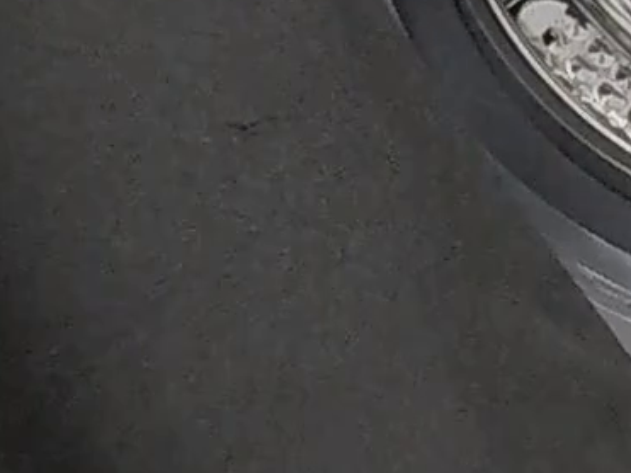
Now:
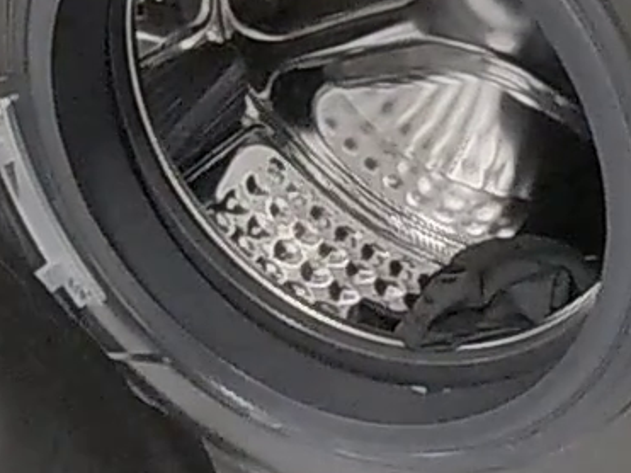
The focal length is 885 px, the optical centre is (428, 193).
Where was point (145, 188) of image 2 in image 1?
[457, 1]
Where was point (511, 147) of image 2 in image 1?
out of view
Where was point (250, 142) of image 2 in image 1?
out of view
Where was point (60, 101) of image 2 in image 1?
out of view
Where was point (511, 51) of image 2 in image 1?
out of view
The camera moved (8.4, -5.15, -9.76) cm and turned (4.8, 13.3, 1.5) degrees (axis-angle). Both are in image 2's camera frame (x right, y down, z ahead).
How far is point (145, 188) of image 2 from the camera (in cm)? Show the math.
In image 1: (457, 1)
Lens distortion: too large to triangulate
Depth by eye ≈ 50.9 cm
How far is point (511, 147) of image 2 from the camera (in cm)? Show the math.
In image 1: out of view, so can't triangulate
Depth by eye ≈ 69.3 cm
